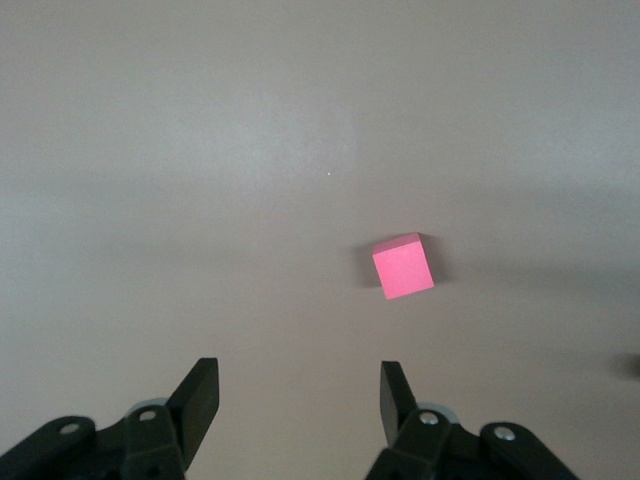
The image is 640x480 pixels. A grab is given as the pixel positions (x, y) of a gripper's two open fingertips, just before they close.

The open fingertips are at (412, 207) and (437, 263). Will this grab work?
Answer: No

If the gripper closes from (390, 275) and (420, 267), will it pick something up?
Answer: No

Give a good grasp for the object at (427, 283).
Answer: [[372, 272], [433, 254]]

